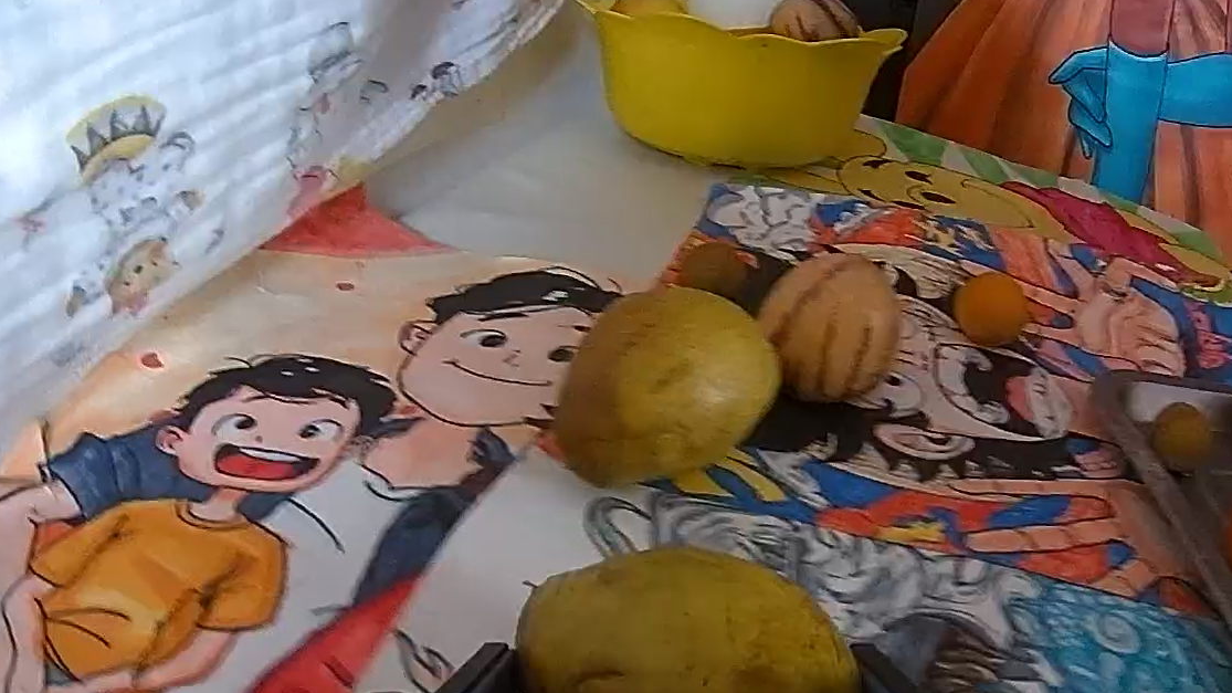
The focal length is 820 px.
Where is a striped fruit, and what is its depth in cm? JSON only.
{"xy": [832, 326], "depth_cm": 26.3}
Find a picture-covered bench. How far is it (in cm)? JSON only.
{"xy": [449, 206], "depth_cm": 40.5}
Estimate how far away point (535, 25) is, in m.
0.42
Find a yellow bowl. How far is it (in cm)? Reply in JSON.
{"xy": [741, 98], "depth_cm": 44.6}
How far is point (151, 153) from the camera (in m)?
0.18
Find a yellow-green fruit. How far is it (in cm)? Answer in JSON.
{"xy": [688, 691], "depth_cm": 11.6}
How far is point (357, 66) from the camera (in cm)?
26.9
